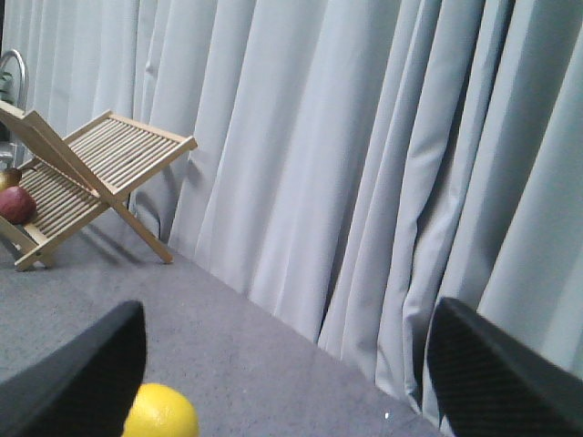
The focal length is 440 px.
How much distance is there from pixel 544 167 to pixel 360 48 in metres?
0.336

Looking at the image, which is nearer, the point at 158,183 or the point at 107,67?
the point at 158,183

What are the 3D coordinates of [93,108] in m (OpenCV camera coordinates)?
(-0.659, -0.328, 1.471)

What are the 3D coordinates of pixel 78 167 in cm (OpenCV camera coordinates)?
(-38.1, -7.4, 79.3)

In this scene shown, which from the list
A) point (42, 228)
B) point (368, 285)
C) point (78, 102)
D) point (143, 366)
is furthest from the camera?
point (78, 102)

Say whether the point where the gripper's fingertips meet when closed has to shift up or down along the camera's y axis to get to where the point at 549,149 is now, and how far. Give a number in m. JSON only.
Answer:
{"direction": "up", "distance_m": 0.100}

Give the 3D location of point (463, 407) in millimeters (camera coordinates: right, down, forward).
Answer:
(35, 42, 94)

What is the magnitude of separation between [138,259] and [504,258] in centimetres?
72.3

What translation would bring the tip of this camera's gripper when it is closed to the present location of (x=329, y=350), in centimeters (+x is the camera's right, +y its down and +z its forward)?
(5.6, 20.2, 62.3)

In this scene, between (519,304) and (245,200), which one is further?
(245,200)

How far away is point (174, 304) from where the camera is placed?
78.3 centimetres

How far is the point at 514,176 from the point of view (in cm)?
56.1

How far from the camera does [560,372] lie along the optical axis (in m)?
0.078

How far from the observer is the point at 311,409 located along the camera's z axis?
22.78 inches

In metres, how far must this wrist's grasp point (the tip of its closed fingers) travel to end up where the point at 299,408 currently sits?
0.509

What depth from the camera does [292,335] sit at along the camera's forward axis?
77.0 cm

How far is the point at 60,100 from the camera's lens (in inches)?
66.26

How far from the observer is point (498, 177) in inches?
21.97

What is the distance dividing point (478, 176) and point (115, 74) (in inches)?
45.87

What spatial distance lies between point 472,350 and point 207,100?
947mm

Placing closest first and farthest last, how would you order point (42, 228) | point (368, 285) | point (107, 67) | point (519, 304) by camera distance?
point (519, 304) < point (368, 285) < point (42, 228) < point (107, 67)

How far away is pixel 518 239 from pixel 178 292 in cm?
58.0

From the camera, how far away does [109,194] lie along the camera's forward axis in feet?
2.769

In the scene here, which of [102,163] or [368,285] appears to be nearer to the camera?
[368,285]

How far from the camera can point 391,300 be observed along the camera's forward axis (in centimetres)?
64.8

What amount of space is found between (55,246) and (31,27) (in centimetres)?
155.2

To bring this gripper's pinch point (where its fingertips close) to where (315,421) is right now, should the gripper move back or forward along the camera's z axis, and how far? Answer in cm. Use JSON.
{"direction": "forward", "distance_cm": 44.0}
